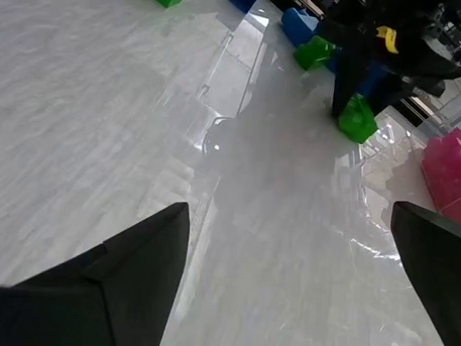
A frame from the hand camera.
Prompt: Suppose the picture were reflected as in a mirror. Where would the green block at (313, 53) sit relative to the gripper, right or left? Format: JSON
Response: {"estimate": "left"}

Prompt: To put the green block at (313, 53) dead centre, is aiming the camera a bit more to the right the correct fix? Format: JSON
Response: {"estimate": "yes"}

